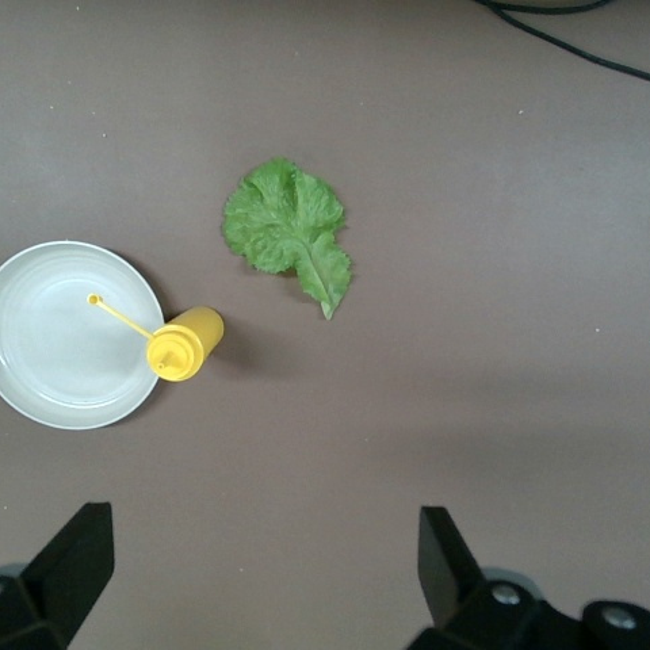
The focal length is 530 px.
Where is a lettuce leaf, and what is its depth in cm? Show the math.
Location: (282, 215)
Endpoints: (237, 189), (350, 266)
Size in the image = sqrt((350 - 237)^2 + (266 - 189)^2) = 137 px
Actual size: about 14.2 cm
Depth = focal length * actual size / size in the image = 530 * 14.2 / 137 = 54.9 cm
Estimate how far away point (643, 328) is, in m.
0.58
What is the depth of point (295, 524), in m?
0.60
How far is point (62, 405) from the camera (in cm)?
56.6
